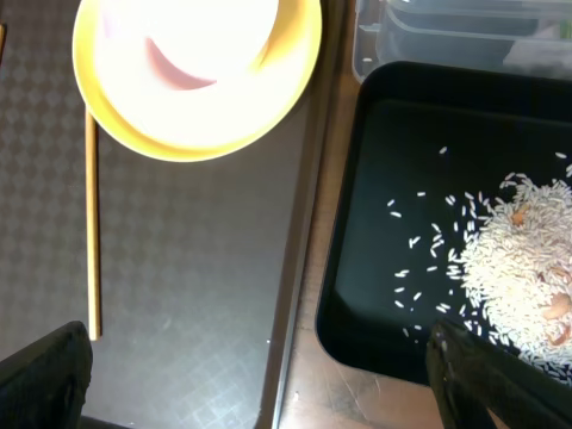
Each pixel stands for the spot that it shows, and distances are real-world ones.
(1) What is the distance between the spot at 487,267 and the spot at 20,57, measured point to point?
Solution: about 39 cm
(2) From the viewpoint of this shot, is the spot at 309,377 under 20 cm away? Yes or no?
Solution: no
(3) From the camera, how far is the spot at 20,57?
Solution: about 30 cm
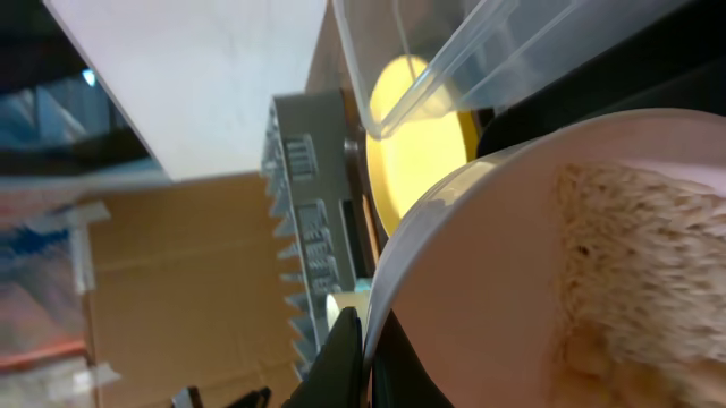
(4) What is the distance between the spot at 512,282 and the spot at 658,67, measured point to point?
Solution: about 10 cm
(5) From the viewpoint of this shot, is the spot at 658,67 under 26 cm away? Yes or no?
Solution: yes
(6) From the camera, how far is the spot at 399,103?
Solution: about 16 cm
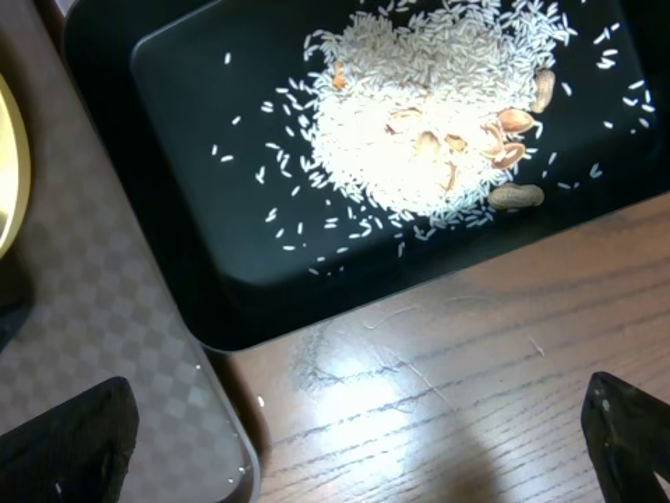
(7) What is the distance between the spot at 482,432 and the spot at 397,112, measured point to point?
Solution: about 19 cm
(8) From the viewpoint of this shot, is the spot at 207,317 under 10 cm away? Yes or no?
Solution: no
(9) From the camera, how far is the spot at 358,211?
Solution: about 25 cm
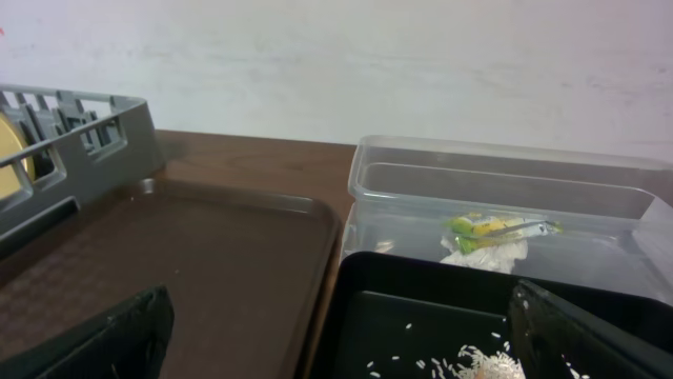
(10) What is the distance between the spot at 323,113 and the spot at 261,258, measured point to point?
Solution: about 32 cm
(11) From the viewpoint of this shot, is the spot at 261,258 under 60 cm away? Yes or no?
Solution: yes
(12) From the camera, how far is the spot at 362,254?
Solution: about 31 cm
